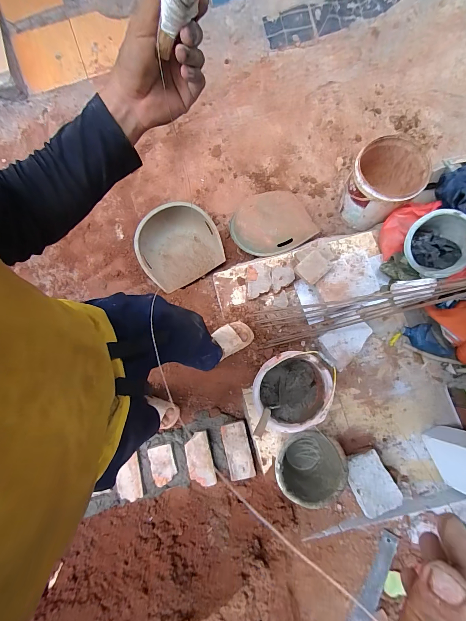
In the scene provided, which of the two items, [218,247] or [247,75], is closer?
[218,247]

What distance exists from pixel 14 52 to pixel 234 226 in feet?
5.362

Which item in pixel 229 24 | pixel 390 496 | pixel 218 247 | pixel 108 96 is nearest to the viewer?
pixel 108 96

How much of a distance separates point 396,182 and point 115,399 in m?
1.642

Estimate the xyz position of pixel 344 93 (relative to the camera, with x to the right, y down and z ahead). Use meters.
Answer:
(0.700, -1.365, 1.795)

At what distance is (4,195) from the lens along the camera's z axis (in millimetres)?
332

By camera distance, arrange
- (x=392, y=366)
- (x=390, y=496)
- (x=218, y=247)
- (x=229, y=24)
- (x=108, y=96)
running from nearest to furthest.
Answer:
(x=108, y=96) → (x=390, y=496) → (x=392, y=366) → (x=218, y=247) → (x=229, y=24)

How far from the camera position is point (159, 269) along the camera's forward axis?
1.538m

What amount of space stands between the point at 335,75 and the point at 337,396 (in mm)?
1933

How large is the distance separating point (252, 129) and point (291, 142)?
246mm

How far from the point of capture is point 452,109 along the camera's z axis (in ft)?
5.828

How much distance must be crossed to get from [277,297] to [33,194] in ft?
3.503

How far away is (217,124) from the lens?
171.5cm

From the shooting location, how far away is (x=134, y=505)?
1295 millimetres

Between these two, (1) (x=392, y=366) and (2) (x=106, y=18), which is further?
(2) (x=106, y=18)

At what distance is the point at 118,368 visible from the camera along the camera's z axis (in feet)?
1.787

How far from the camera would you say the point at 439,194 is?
1270mm

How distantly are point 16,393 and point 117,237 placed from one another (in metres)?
1.560

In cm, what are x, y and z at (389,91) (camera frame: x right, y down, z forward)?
(97.6, -136.6, 178.5)

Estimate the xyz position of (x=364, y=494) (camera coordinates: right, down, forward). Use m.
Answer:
(0.491, 0.688, 1.108)

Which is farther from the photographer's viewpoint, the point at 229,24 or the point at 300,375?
the point at 229,24

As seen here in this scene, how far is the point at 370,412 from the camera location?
1251mm

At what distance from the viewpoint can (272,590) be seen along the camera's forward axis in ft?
3.275
